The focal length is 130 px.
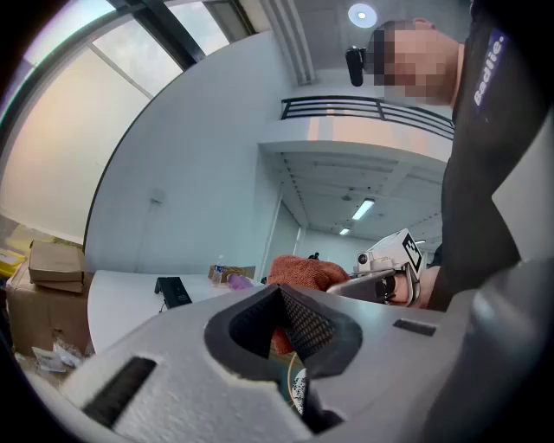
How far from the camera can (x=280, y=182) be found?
100.72 inches

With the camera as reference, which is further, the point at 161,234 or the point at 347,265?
the point at 347,265

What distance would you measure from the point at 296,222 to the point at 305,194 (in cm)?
174.3

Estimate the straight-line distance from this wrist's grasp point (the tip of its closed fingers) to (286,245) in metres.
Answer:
4.091

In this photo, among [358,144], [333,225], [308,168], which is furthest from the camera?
[333,225]

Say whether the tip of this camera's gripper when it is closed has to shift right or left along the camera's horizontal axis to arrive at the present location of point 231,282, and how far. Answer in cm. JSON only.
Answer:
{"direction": "left", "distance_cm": 35.5}

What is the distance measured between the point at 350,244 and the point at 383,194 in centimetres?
297.1

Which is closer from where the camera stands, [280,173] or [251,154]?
[251,154]

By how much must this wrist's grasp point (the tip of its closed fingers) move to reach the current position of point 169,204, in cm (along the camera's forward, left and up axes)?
(64.3, 76.5, 16.7)

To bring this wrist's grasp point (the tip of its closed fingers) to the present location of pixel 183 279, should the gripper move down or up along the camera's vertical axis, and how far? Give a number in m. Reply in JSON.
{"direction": "down", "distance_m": 0.339}

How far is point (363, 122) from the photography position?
3.841ft

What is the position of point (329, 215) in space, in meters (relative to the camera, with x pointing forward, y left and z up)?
(4.055, -1.658, 0.191)

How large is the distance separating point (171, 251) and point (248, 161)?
4.168 ft

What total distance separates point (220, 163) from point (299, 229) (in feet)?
14.327

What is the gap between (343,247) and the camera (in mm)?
4633

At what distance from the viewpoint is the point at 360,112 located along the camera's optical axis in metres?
1.423

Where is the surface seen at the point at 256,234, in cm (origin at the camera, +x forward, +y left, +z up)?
(200.7, 33.3, -20.6)

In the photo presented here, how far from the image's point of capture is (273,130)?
155.1 centimetres

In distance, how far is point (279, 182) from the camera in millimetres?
2490

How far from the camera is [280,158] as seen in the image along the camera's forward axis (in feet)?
6.840

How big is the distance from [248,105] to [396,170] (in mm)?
2240

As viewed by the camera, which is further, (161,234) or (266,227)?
(266,227)

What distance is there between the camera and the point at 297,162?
85.74 inches

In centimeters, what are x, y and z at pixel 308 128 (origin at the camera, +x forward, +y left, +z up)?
(138.4, -37.4, 113.5)

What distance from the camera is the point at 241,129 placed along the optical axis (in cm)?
125.9

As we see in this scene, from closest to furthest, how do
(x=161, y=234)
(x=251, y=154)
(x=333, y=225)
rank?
(x=161, y=234), (x=251, y=154), (x=333, y=225)

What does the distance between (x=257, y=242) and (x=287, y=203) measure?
5.942ft
